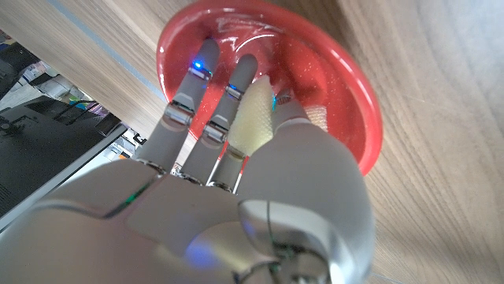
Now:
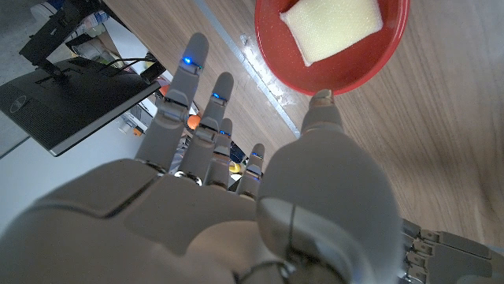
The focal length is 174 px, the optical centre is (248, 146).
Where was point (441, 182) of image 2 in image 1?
[449, 264]
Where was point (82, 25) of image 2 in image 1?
[32, 70]
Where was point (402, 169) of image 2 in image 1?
[400, 244]
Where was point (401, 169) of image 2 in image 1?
[398, 244]
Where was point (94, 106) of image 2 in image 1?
[45, 164]
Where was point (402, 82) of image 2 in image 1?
[389, 174]
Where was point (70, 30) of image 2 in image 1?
[8, 84]
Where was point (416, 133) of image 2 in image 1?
[413, 220]
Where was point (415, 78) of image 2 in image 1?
[406, 173]
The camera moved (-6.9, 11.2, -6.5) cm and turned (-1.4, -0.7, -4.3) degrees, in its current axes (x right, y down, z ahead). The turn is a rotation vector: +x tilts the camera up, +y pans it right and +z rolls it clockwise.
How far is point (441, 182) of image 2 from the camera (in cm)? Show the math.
Same point in image 1: (449, 264)
Lens distortion: small, but non-square pixels can throw off triangulation
Depth by eye ≈ 31.8 cm
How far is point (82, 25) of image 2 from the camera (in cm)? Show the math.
Same point in image 1: (32, 70)
Lens distortion: small, but non-square pixels can throw off triangulation
Depth by eye ≈ 62.8 cm
